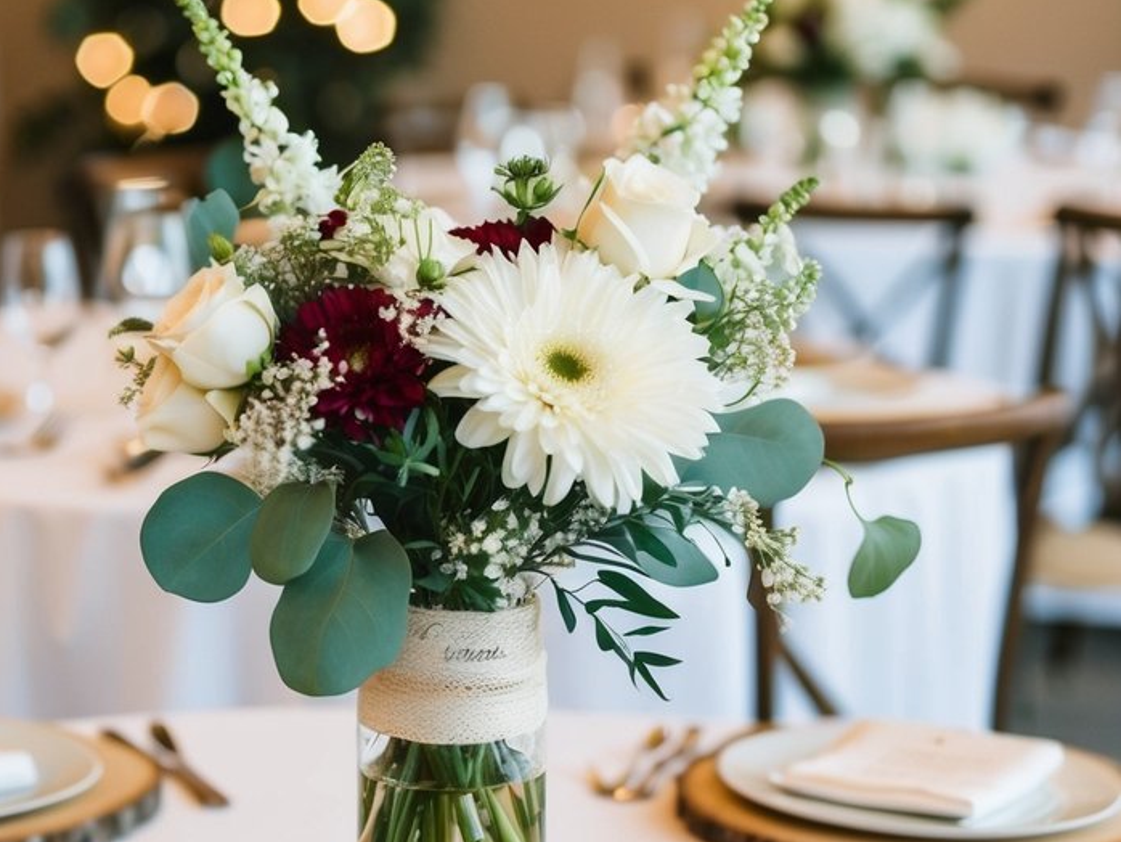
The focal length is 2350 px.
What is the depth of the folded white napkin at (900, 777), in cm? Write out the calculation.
Edges: (788, 764), (1036, 790)
Physical size ≈ 17.3 cm
Size in pixels = sqrt((1036 - 788)^2 + (790 - 764)^2) = 249 px
Distance = focal length * physical size / size in pixels = 2350 * 17.3 / 249 = 163.3 cm
